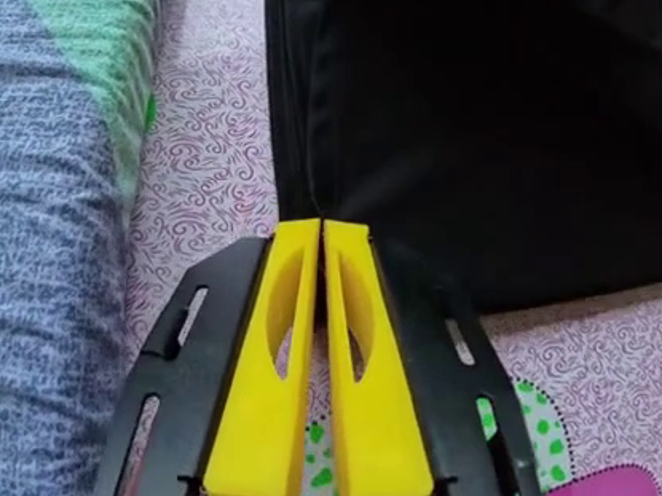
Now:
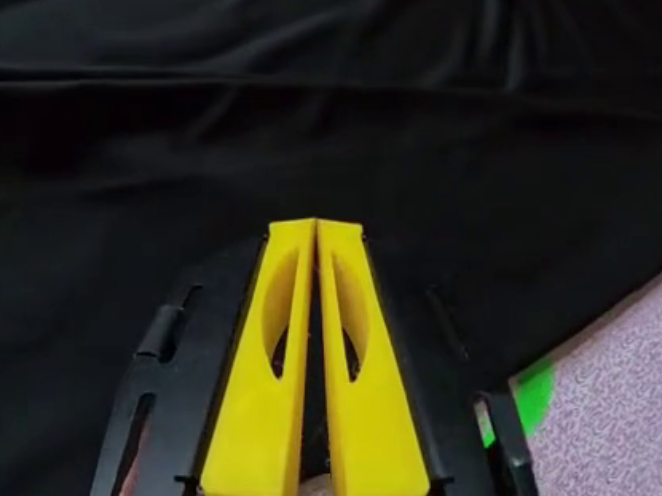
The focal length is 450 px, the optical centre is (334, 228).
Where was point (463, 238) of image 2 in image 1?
out of view
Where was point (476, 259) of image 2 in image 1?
out of view
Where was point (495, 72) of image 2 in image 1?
out of view
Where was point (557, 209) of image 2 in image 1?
out of view
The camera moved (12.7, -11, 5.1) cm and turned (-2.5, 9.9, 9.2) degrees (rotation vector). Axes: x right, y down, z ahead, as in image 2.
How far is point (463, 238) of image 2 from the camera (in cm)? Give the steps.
Match in image 1: out of view, so can't triangulate
Depth by eye ≈ 27.4 cm
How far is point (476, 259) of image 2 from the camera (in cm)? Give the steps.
Match in image 1: out of view, so can't triangulate
Depth by eye ≈ 27.2 cm
